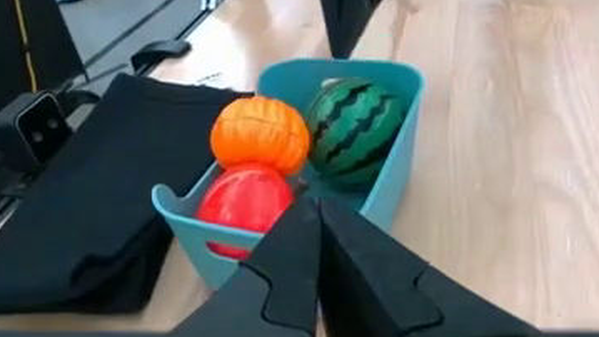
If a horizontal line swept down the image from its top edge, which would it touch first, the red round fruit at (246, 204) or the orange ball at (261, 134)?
the orange ball

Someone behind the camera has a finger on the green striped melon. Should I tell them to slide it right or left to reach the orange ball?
left

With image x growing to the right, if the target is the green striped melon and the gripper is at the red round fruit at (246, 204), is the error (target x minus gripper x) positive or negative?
positive

